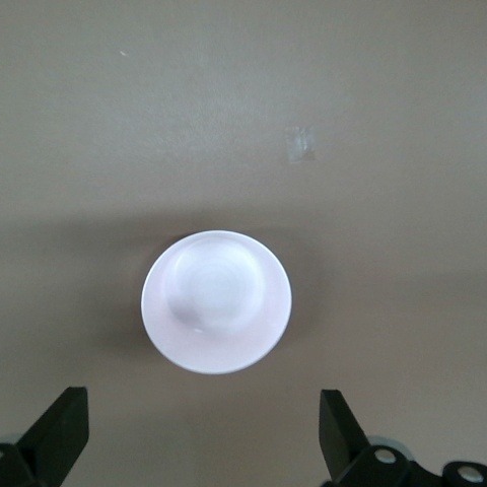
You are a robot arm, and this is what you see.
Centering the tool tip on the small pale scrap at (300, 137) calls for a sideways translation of 7.0 cm right.
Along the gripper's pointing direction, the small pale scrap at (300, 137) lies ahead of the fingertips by 18.6 cm.
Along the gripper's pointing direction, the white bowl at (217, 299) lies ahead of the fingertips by 19.2 cm.
